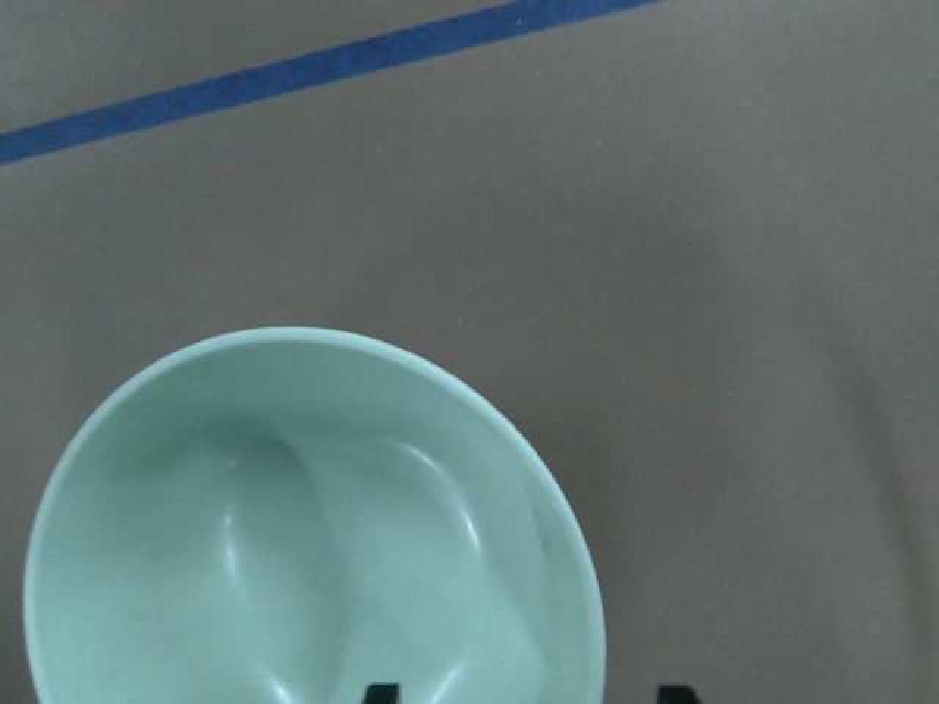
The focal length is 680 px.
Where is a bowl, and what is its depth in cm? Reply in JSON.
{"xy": [295, 517], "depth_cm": 19.7}
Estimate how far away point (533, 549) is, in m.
0.176
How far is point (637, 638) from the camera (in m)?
0.193
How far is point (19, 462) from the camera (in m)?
0.225
